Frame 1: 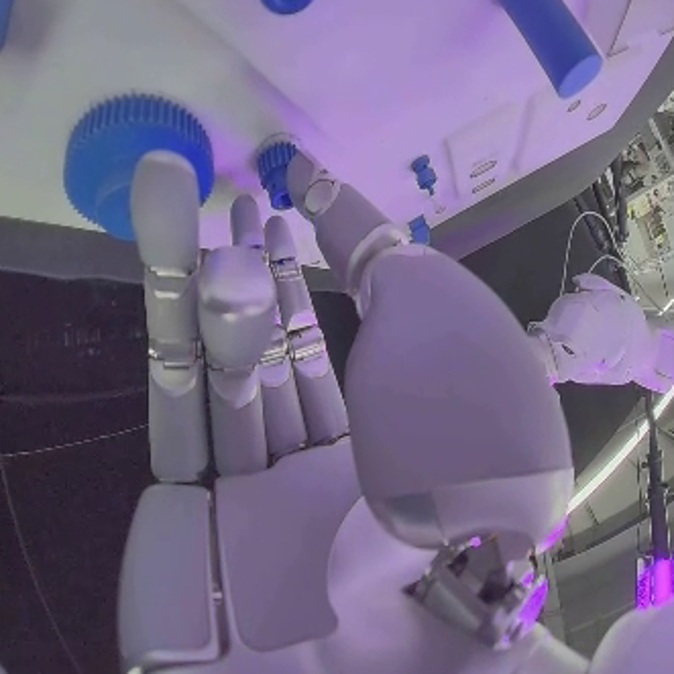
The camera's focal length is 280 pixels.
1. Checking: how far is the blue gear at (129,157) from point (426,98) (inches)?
4.6 inches
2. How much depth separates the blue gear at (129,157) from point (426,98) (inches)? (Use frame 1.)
1.1 inches
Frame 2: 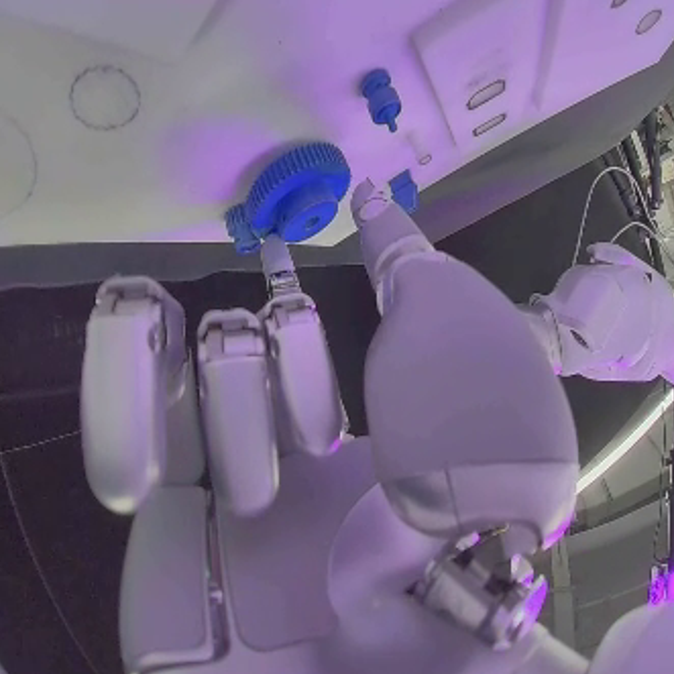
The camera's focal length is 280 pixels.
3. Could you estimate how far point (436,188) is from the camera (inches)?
10.0 inches
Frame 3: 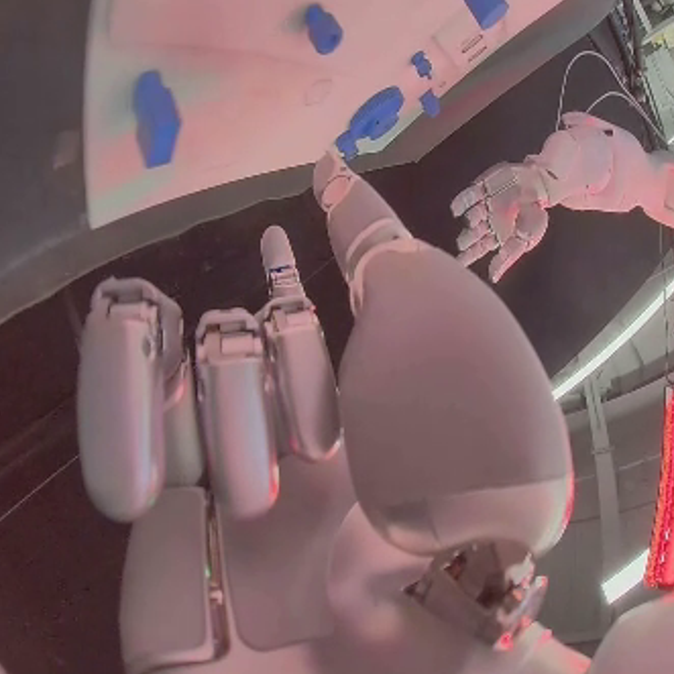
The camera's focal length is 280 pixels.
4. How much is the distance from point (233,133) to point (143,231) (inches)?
3.9 inches
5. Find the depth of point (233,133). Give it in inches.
5.7 inches
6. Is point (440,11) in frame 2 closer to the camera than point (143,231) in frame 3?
Yep
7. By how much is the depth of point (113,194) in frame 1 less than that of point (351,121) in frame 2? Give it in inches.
1.6 inches
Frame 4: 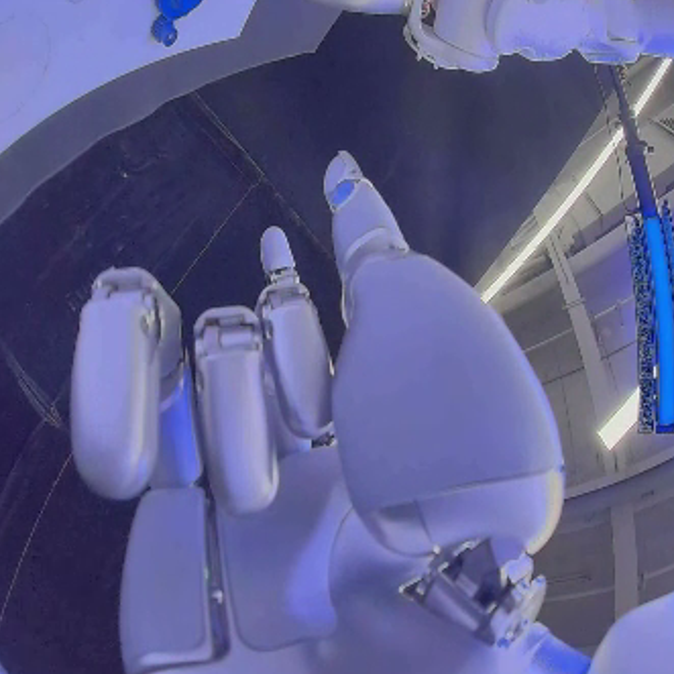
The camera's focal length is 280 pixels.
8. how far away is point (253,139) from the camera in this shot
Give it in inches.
33.0 inches
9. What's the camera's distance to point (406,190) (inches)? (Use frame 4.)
40.2 inches
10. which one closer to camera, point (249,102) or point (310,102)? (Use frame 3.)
Point (249,102)
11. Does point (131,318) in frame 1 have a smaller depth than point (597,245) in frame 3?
Yep
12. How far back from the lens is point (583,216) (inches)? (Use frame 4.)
81.6 inches
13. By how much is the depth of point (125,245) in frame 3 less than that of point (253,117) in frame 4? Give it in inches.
24.4 inches
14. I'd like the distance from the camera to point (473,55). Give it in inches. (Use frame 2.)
3.2 inches
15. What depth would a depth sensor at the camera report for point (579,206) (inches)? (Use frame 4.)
80.6 inches
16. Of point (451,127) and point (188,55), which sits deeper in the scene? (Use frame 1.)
Point (451,127)
